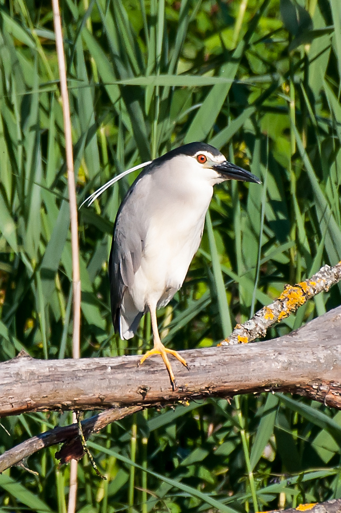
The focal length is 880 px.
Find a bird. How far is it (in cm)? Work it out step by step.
Pixel: (162, 236)
Opposite edges: (125, 337), (196, 142)
Apparent span = sqrt((196 - 125)^2 + (337 - 142)^2) = 208 px
Real span: about 35.0 cm
Distance = focal length * real span / apparent span = 880 * 35.0 / 208 = 148.1 cm
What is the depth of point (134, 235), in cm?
148.9
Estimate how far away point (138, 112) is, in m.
1.366
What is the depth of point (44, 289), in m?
1.352
